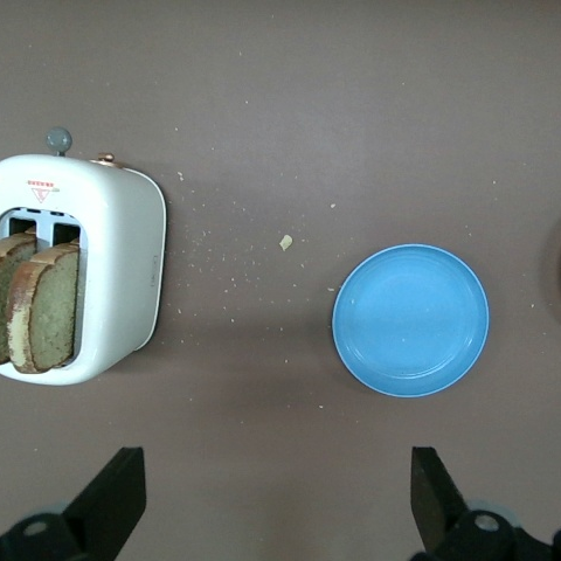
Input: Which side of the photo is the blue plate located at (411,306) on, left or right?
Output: right
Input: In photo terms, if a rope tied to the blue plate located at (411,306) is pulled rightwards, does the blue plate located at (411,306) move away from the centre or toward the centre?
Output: away from the centre
